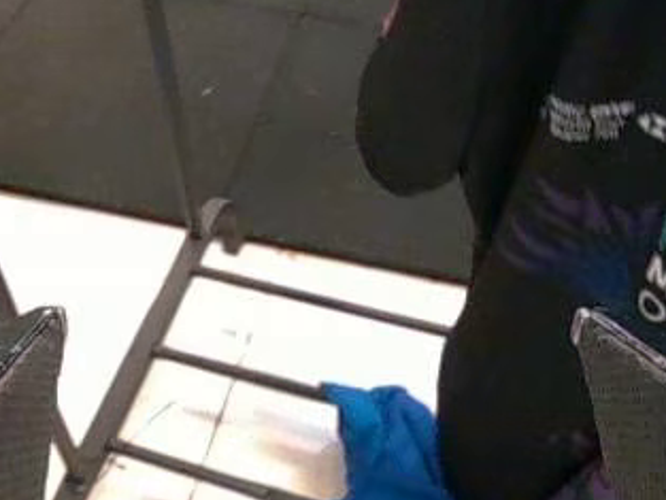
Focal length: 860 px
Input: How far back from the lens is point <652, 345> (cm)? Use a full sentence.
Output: From the viewpoint of this photo, point <652, 345> is 9.7 centimetres away.
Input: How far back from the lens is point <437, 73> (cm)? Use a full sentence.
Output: From the viewpoint of this photo, point <437, 73> is 44.1 centimetres away.
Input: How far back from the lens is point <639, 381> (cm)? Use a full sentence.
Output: From the viewpoint of this photo, point <639, 381> is 9.8 centimetres away.
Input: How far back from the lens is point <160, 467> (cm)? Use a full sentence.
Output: From the viewpoint of this photo, point <160, 467> is 82.2 centimetres away.
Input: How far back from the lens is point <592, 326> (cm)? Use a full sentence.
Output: From the viewpoint of this photo, point <592, 326> is 11.6 centimetres away.
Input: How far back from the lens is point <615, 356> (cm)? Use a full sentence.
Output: From the viewpoint of this photo, point <615, 356> is 10.3 centimetres away.
